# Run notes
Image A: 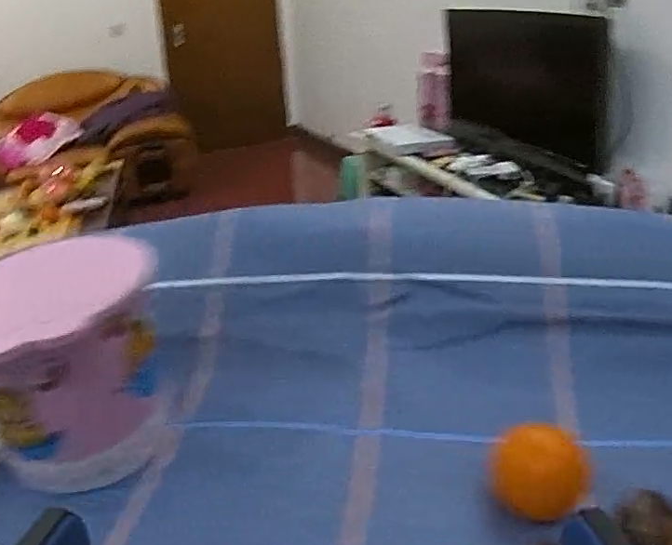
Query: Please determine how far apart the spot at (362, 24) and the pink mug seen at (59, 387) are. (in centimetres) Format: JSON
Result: {"result_cm": 313.9}
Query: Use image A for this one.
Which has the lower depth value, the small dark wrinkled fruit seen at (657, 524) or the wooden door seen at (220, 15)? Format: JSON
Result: {"result": "small dark wrinkled fruit"}
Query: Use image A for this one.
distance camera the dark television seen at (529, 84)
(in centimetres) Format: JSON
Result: {"result_cm": 162.7}
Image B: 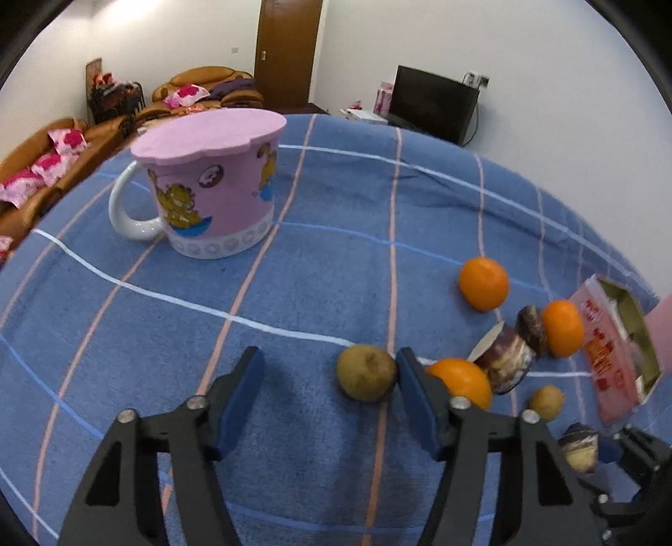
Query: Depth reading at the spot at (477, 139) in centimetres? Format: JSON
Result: {"result_cm": 116.3}
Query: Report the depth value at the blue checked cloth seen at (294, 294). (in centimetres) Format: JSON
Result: {"result_cm": 15.0}
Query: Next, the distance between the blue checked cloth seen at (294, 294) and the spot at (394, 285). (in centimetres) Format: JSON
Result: {"result_cm": 6.4}
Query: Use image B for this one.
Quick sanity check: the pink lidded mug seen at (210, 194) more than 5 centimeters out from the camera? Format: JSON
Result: {"result": true}
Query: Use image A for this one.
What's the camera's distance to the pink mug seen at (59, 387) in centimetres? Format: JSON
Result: {"result_cm": 19.2}
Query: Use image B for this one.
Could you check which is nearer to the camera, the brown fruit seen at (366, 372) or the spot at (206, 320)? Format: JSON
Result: {"result": "brown fruit seen at (366, 372)"}
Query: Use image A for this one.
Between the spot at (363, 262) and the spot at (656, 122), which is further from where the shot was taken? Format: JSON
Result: {"result": "spot at (656, 122)"}
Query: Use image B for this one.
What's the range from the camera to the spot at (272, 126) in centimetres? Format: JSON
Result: {"result_cm": 12.6}
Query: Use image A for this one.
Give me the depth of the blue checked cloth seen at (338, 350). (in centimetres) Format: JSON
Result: {"result_cm": 28.3}
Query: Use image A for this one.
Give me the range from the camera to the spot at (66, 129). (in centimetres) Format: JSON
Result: {"result_cm": 302.2}
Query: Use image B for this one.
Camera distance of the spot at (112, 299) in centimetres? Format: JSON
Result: {"result_cm": 12.4}
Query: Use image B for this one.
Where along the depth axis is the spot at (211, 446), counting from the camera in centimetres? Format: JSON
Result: {"result_cm": 5.7}
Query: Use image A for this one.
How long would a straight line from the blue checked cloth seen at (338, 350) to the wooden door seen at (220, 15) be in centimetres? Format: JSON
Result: {"result_cm": 417.7}
